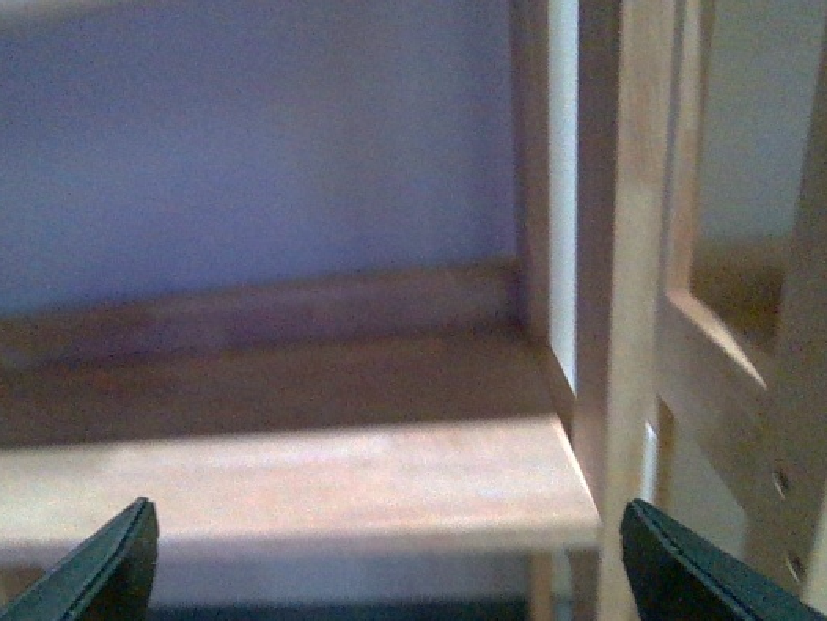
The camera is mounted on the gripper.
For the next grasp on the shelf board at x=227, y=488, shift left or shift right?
left
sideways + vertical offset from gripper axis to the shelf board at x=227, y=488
3.1in left, 7.6in down
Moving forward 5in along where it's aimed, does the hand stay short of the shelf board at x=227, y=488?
yep
